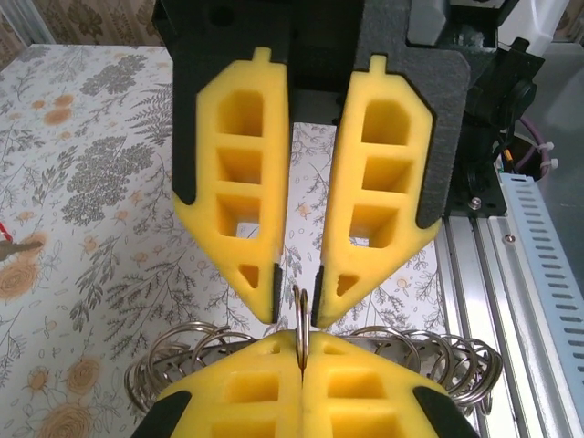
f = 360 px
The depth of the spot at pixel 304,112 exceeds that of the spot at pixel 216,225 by 1.7 inches.
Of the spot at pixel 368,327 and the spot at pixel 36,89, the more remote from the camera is the spot at pixel 36,89.
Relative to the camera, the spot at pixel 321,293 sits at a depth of 3.4 inches.
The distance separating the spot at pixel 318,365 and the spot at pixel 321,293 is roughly 0.7 inches.
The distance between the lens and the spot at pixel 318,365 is 2.8 inches.
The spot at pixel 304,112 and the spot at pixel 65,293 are 13.5 inches apart.
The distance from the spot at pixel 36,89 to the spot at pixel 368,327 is 25.1 inches.
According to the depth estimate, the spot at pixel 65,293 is 13.9 inches from the camera.
